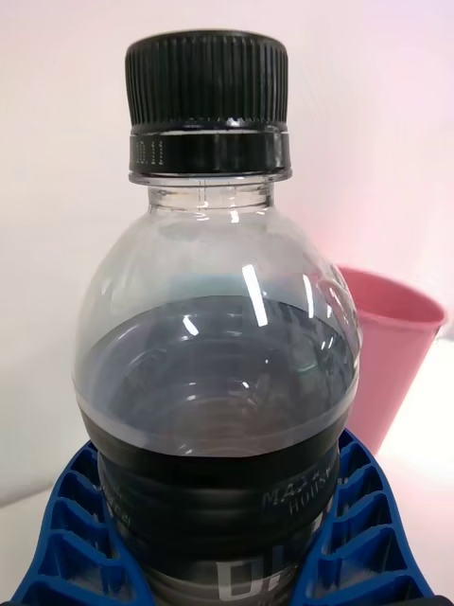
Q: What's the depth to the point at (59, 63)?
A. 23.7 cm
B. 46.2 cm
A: A.
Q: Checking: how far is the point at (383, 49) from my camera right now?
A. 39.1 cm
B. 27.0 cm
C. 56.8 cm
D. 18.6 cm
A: A.
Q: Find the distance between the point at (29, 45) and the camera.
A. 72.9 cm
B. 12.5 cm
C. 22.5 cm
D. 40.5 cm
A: C.
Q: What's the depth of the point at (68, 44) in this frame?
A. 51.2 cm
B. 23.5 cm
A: B.
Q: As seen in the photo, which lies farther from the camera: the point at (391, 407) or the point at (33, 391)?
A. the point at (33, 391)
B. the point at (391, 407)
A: B.
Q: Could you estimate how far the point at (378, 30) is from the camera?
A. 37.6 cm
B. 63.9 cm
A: A.
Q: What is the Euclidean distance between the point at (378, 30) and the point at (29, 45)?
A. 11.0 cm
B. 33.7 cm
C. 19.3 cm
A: B.
